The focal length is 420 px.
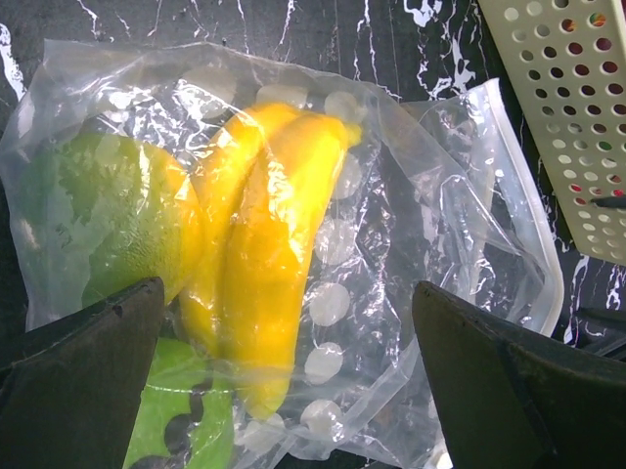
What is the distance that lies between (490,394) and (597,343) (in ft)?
1.503

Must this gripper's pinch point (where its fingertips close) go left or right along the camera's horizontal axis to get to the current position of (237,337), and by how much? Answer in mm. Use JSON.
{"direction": "left", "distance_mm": 23}

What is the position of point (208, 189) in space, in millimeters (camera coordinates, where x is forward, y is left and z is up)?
(181, 45, 20)

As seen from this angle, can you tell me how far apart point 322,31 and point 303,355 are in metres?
0.194

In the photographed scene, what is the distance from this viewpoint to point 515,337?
0.307 feet

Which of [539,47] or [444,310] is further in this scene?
[539,47]

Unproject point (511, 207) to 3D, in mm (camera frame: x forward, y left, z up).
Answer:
(193, -88, 12)

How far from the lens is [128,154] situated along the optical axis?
0.480 feet

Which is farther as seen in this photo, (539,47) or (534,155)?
(534,155)

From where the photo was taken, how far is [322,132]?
0.185 metres

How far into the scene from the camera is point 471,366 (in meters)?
0.102

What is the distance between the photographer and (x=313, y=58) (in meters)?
0.234

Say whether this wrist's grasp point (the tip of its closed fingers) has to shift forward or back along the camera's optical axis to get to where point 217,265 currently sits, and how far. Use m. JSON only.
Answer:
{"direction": "forward", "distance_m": 0.033}

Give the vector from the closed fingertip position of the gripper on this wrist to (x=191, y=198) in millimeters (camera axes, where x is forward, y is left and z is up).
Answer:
(12, 37, 33)

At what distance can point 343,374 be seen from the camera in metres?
0.292

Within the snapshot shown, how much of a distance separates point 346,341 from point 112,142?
19.9cm

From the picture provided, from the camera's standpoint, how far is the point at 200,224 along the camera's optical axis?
0.167m

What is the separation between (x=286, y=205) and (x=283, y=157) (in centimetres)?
2.2

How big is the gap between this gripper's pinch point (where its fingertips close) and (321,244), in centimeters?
11.4

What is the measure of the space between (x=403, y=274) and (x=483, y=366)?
0.205 metres

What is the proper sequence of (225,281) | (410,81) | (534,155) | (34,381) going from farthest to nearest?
(534,155) > (410,81) > (225,281) > (34,381)

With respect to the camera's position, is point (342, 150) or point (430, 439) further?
point (430, 439)

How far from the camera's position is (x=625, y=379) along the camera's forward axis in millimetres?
65

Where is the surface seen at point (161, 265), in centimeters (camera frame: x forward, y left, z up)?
(15.1, 5.5, -1.1)

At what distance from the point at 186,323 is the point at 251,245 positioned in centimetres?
5.1

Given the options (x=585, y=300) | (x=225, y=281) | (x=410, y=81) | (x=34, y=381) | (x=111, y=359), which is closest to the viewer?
(x=34, y=381)

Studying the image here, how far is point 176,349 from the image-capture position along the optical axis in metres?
0.183
